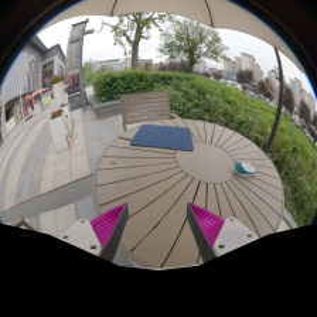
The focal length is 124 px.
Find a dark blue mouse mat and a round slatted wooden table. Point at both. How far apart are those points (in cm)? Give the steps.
Dark blue mouse mat: at (163, 137), depth ≈ 54.2 cm
Round slatted wooden table: at (170, 184), depth ≈ 34.4 cm
Offset across the image ≈ 16.4 cm
Depth offset = 54.2 − 34.4 = 19.8 cm
Distance = √(offset across the image² + depth offset²) = √(16.4² + 19.8²) = 25.7 cm
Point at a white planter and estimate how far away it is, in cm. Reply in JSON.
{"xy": [61, 130], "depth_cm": 154.2}
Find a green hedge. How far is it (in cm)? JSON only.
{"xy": [241, 107], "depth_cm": 166.4}
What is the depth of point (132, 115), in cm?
104.0
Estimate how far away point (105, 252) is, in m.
0.060
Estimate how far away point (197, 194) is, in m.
0.317
